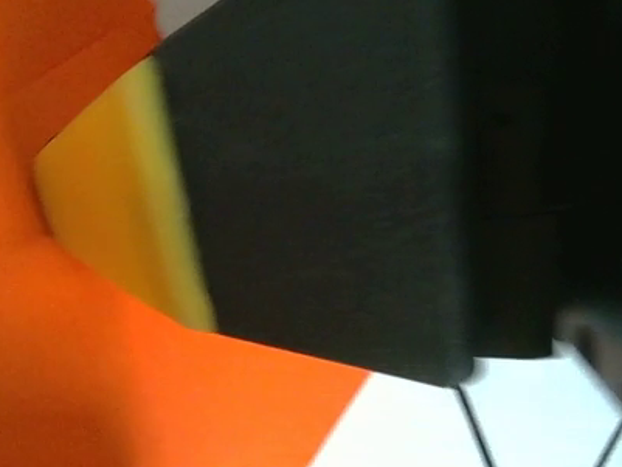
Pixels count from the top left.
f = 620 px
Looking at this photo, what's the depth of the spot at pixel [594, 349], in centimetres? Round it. Around 8 cm.
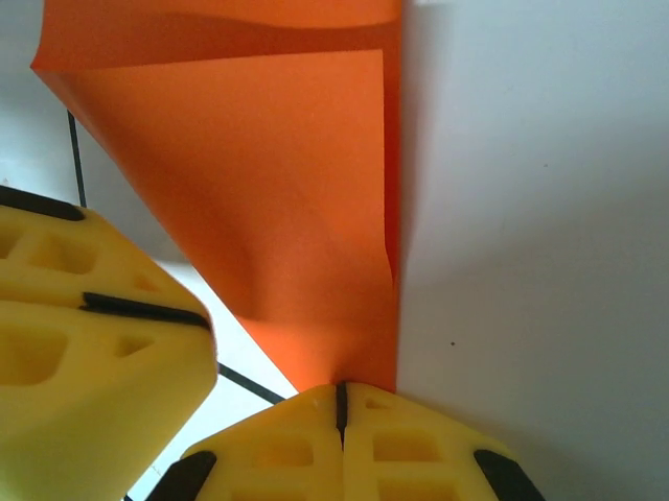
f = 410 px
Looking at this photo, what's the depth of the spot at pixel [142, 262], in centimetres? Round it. Around 8 cm.
